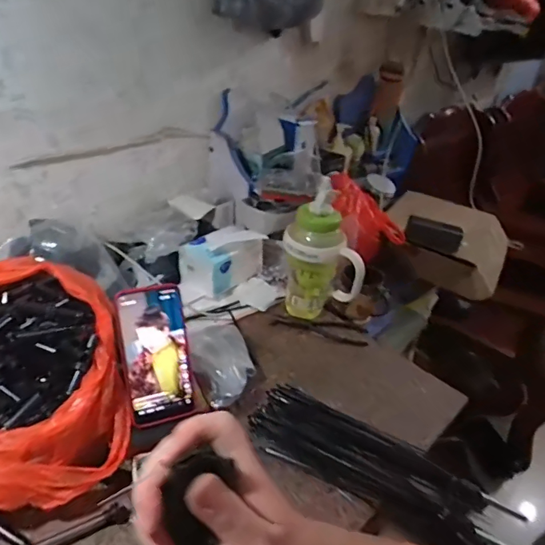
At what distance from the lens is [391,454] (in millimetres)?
590

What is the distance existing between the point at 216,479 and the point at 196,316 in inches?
22.82

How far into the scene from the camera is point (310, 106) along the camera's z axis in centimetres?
111.3

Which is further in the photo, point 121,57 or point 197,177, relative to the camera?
point 197,177

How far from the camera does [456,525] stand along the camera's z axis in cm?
51.4

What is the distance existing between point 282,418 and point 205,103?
0.648m

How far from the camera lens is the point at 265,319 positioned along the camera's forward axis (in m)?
0.818

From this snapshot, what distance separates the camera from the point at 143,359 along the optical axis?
0.527m

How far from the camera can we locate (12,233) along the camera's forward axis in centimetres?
72.9

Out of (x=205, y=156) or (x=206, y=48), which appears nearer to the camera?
(x=206, y=48)

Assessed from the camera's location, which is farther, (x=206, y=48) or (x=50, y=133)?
(x=206, y=48)

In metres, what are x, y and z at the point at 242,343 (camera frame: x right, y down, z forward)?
(-0.049, 0.116, 0.720)

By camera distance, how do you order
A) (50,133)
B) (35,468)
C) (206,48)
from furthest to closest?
1. (206,48)
2. (50,133)
3. (35,468)

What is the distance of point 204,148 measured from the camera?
3.158 feet

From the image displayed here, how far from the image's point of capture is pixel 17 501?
447 mm

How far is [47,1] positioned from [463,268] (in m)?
0.950

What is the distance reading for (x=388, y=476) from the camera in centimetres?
56.4

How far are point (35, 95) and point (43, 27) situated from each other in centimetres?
9.6

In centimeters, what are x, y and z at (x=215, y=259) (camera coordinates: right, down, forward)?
(-10.3, -2.3, 79.0)

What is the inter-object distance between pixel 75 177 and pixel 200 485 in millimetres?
691

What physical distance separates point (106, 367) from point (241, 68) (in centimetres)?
67.4

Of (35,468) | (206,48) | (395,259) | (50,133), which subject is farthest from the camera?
(395,259)

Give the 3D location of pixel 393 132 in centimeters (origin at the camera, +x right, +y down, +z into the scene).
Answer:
(36.8, -42.5, 134.5)
